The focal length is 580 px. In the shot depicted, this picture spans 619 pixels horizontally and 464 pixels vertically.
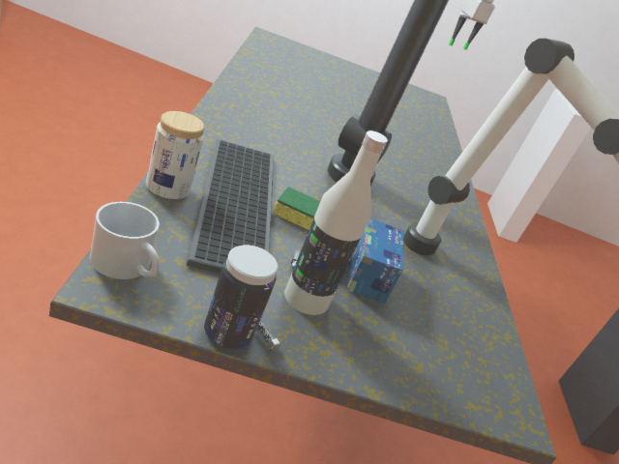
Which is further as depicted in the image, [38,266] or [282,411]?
[38,266]

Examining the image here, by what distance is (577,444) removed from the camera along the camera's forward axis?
2282 millimetres

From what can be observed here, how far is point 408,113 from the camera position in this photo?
186.6 centimetres

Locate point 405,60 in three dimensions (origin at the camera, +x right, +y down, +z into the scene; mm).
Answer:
(196, -351, 1193)

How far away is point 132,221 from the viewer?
890 mm

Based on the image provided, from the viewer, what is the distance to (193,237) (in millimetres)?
961

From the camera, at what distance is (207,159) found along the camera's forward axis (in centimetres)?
120.7

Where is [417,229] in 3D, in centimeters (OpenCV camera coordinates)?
(21.8, -0.5, 118.0)

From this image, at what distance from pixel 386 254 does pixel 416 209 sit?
38.0 cm

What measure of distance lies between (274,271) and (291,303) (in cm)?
17.6

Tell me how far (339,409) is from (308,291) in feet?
4.129

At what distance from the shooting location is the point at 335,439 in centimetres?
192.4

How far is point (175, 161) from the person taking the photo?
3.276ft

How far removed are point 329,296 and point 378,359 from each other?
121mm

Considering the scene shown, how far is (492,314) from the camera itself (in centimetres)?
108.9

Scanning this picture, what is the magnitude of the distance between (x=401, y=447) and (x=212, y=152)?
4.203 feet

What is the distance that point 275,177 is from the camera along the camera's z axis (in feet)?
4.072

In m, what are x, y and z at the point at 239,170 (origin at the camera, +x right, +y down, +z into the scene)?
(-0.141, -0.124, 1.180)

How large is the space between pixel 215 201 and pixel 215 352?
0.348 meters
